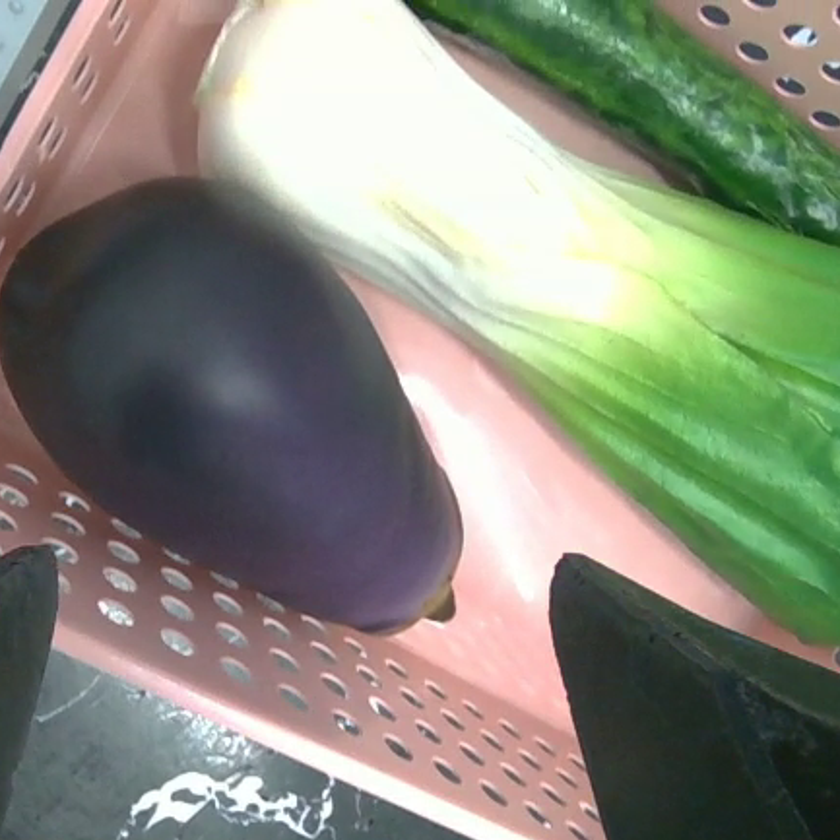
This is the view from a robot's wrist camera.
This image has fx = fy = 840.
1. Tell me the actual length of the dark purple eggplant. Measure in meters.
Approximately 0.108m.
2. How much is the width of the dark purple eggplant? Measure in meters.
It's about 0.072m across.
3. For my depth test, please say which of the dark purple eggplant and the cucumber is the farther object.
The cucumber.
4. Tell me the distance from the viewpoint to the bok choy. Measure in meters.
0.193m.
